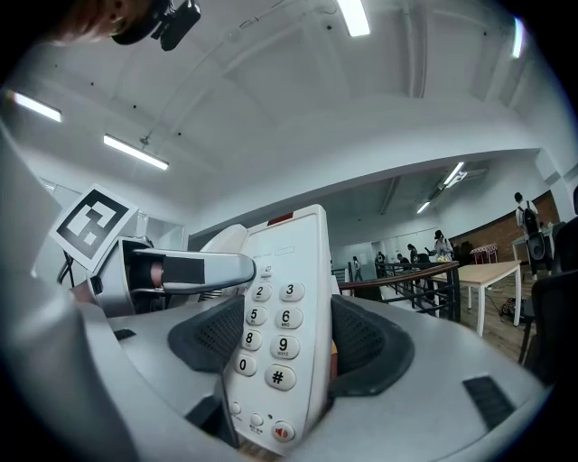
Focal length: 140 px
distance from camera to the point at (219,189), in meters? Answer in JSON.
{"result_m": 2.971}
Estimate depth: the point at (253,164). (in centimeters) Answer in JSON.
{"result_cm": 255.5}
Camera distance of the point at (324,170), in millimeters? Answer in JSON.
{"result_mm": 1762}
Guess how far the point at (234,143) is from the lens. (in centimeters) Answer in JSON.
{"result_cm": 260.4}
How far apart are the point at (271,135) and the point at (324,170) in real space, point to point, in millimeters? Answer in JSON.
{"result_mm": 1550}
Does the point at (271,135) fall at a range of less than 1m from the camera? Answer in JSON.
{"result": false}
